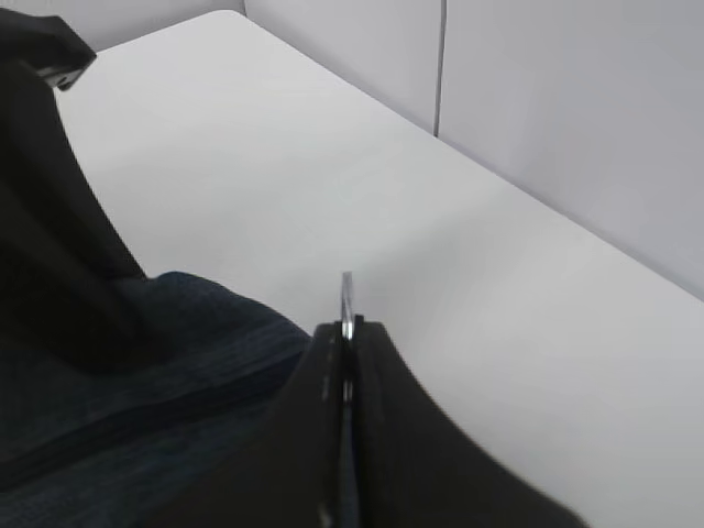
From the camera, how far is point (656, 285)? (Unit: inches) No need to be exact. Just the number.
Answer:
15
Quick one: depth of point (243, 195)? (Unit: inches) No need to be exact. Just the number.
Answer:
19
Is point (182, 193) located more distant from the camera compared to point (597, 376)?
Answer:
Yes
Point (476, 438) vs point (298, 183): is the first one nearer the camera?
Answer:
Yes
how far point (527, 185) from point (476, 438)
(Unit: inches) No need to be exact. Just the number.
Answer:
9
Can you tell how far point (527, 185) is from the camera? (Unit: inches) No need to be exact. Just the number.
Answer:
18
